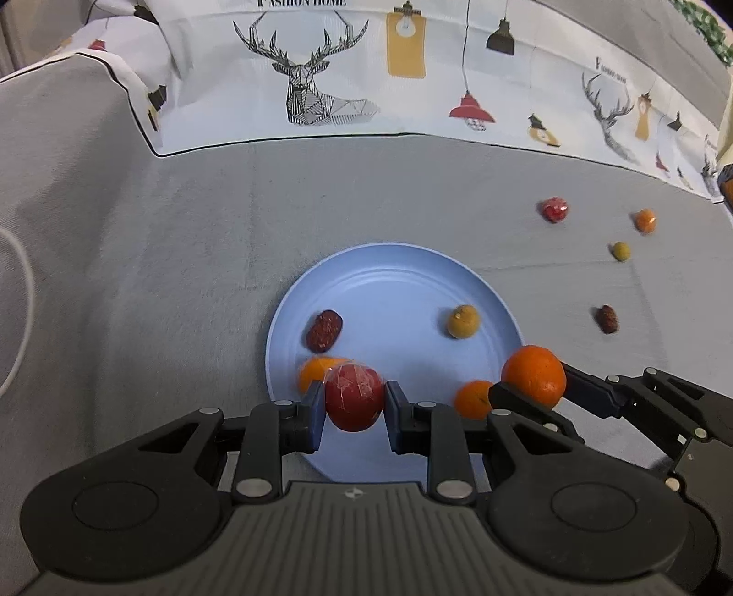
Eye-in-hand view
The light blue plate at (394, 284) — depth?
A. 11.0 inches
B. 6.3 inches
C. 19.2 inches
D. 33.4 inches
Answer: A. 11.0 inches
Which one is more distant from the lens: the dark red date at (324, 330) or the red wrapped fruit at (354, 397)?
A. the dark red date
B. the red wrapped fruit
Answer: A. the dark red date
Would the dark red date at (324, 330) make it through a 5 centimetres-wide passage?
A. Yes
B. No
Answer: A. Yes
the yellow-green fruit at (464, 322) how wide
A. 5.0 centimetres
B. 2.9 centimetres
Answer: B. 2.9 centimetres
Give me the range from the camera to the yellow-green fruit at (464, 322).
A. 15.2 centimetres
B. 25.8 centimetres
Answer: B. 25.8 centimetres
